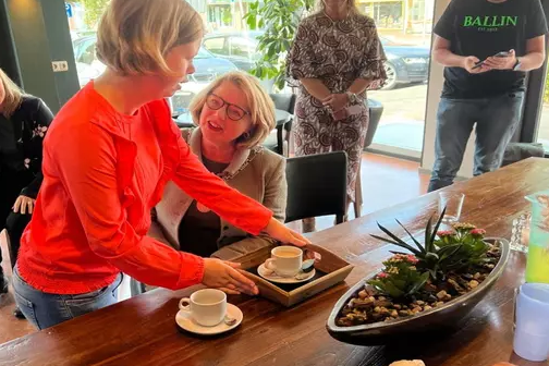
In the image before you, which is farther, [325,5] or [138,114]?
[325,5]

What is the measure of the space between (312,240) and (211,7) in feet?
16.5

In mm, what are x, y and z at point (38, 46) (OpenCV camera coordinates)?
(-1871, -1082, 4337)

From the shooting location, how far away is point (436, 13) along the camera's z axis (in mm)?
4618

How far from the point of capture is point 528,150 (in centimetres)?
353

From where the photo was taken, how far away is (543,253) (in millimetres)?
1387

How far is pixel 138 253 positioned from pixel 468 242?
2.50 feet

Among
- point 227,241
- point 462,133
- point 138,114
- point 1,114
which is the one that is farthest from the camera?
point 462,133

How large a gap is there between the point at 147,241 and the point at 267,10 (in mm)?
4544

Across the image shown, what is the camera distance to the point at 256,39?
608cm

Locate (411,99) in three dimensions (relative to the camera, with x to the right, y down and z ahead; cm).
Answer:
(138, -84, 576)

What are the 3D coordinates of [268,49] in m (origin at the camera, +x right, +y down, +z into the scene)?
(-0.07, -1.31, 5.52)

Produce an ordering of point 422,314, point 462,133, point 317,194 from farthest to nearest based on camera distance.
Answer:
point 462,133
point 317,194
point 422,314

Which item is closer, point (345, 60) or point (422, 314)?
point (422, 314)

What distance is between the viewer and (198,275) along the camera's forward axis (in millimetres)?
1271

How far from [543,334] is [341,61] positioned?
7.84 feet

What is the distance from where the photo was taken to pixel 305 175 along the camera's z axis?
2.31 metres

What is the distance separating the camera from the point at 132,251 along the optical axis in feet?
3.93

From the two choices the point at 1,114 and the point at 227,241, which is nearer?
the point at 227,241

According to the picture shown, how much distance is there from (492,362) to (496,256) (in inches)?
13.5

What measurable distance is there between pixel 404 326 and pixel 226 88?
1075 millimetres

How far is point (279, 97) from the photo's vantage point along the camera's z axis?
4560mm

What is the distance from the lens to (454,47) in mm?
3396
